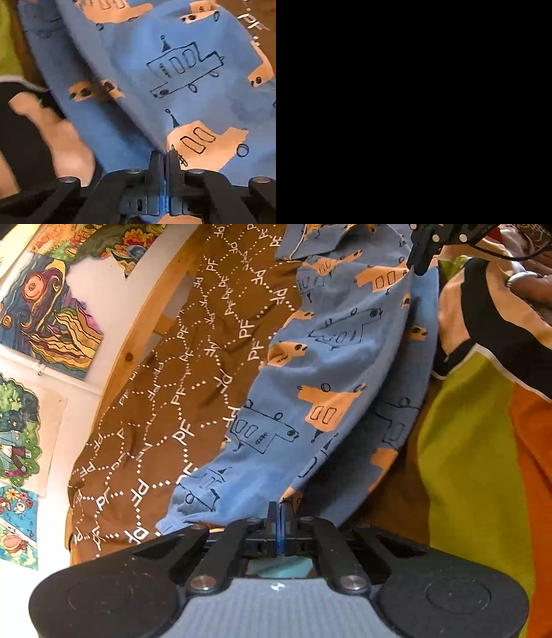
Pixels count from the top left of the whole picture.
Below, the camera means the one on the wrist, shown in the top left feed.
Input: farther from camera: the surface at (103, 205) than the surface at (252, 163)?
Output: Nope
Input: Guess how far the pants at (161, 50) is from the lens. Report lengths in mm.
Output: 265 millimetres
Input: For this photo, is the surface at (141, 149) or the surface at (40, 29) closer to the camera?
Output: The surface at (141, 149)
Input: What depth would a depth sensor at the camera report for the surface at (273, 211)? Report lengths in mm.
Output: 70 millimetres
